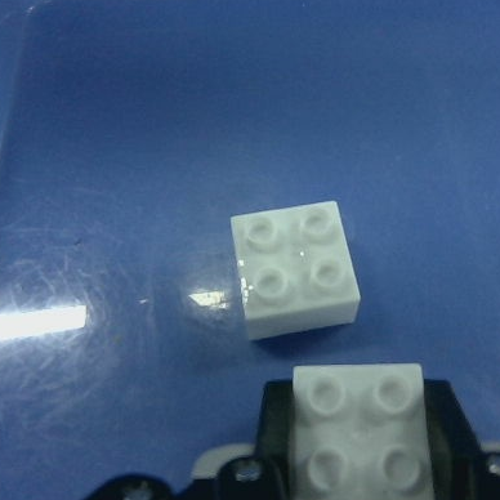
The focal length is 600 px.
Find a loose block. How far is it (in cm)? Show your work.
Pixel: (295, 268)
Endpoints: (284, 209), (306, 329)
Span in pixels = √((306 - 284)² + (329 - 209)²) = 122 px
Real span ≈ 3.5 cm
Distance from the camera = focal length · real span / span in pixels = 600 · 3.5 / 122 = 17.2 cm
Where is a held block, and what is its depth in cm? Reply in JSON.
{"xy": [361, 433], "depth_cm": 13.9}
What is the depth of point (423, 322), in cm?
18.1
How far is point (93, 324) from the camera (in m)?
0.18
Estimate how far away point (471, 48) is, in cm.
24.0
